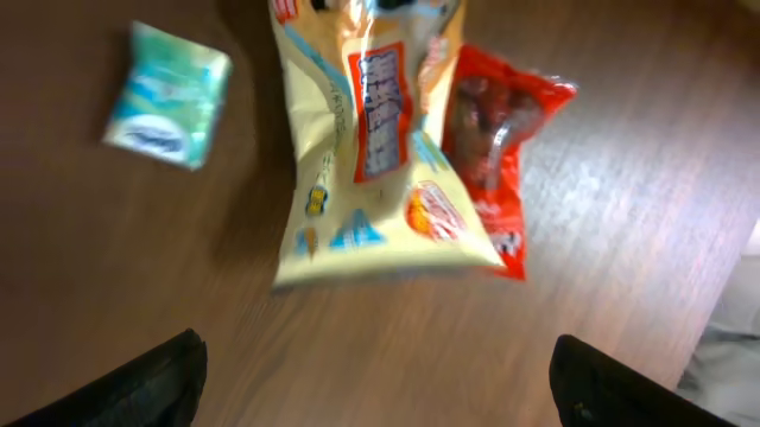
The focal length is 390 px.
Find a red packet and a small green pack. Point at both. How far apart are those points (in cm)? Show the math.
Red packet: pixel (505, 141), depth ≈ 26.2 cm
Small green pack: pixel (166, 96), depth ≈ 24.5 cm
Gap in the image plane ≈ 22.3 cm
Depth gap = 26.2 − 24.5 = 1.7 cm
Distance = √(gap in the image plane² + depth gap²) = √(22.3² + 1.7²) = 22.4 cm
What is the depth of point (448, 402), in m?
0.34
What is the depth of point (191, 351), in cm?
8.9
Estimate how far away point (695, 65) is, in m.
0.35
